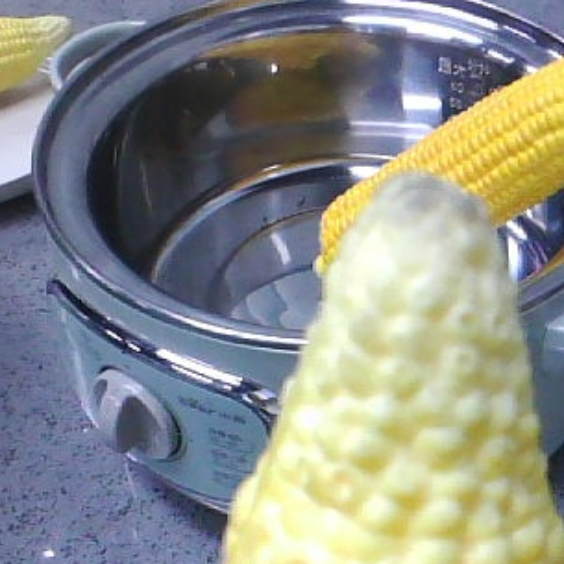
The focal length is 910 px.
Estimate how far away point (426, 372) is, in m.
0.09
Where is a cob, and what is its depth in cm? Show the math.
Location: (524, 141)
Edge pixels: (489, 94), (549, 194)
Apparent size = sqrt((549 - 489)^2 + (194 - 94)^2) = 117 px
Actual size: about 4.5 cm
Distance = focal length * actual size / apparent size = 910 * 4.5 / 117 = 35.0 cm
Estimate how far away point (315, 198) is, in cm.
47.4
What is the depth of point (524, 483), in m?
0.09
